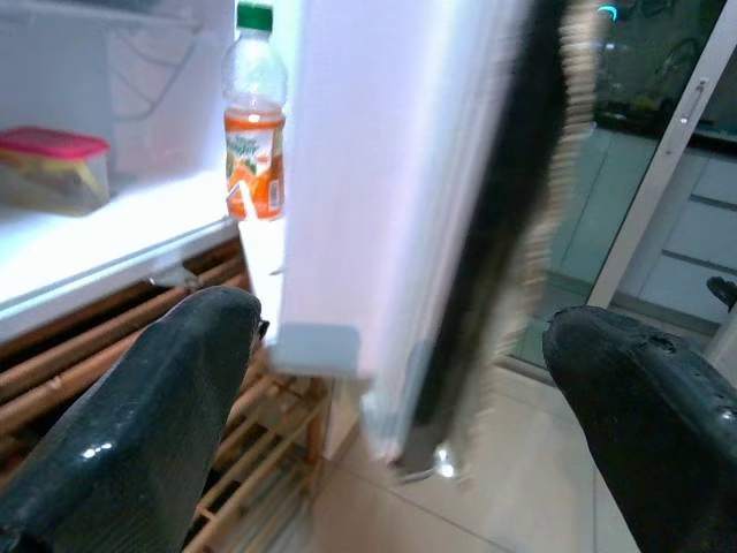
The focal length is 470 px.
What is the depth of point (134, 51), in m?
0.502
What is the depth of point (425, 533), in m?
0.901
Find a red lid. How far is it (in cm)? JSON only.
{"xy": [55, 143], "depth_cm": 44.1}
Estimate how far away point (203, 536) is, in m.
0.610
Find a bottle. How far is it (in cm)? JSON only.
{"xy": [256, 114], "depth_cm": 41.3}
